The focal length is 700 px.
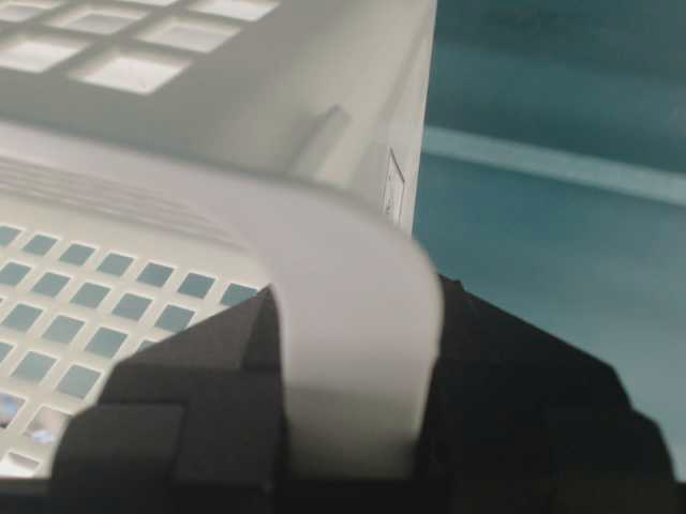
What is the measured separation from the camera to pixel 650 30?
0.870 ft

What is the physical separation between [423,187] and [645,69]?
4.41 inches

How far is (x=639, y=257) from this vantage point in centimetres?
32.3

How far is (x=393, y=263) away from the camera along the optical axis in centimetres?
8.1

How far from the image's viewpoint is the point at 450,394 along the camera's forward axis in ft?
0.296

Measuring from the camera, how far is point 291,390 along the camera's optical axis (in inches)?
3.52

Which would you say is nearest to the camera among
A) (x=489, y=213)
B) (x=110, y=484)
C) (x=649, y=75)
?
(x=110, y=484)

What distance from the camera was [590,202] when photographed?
1.036 ft

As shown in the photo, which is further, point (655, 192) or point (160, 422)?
point (655, 192)

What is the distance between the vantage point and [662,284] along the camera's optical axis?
32.7cm

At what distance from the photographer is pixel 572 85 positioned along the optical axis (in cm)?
28.7

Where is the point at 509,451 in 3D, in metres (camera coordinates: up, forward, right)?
(-0.022, 0.082, 0.020)

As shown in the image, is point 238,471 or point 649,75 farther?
point 649,75

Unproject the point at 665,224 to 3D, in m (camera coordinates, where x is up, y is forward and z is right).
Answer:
(0.019, 0.309, 0.145)

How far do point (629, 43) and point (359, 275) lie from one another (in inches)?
9.28

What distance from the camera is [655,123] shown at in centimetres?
28.5

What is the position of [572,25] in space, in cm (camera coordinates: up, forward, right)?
(9.5, 27.4, 9.2)

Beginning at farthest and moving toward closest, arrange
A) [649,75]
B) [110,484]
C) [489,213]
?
[489,213] → [649,75] → [110,484]

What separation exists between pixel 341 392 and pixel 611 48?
23.7 centimetres

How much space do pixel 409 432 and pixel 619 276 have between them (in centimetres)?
27.3

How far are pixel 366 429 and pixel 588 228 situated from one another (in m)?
0.262

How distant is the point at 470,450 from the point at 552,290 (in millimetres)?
284
